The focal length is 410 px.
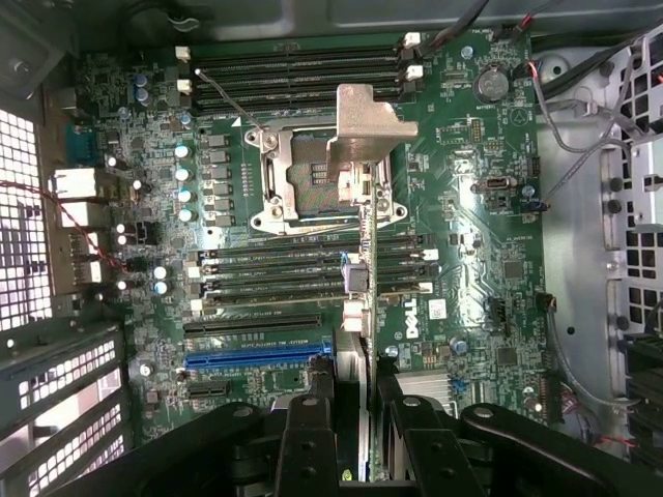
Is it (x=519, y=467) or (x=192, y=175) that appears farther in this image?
(x=192, y=175)

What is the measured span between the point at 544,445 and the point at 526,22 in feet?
0.844

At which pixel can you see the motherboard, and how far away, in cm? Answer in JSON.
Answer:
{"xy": [456, 217], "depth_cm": 27.2}

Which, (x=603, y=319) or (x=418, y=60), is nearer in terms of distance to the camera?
(x=418, y=60)

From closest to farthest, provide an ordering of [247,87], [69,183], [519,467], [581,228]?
1. [519,467]
2. [69,183]
3. [247,87]
4. [581,228]

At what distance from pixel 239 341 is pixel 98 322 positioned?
91mm

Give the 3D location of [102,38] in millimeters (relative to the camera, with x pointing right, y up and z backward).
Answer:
(-141, 133, -250)

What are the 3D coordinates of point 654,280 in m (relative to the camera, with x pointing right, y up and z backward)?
(0.209, -0.017, -0.261)

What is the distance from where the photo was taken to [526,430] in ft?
0.297

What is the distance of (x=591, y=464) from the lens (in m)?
0.077

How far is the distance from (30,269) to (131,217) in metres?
0.066

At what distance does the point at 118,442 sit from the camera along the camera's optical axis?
253mm

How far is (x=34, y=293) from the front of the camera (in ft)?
0.720

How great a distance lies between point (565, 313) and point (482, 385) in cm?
8.3

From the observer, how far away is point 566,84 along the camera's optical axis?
284mm

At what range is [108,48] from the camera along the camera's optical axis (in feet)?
0.854

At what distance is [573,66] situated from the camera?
0.288 metres

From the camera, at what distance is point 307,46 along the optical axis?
0.871ft
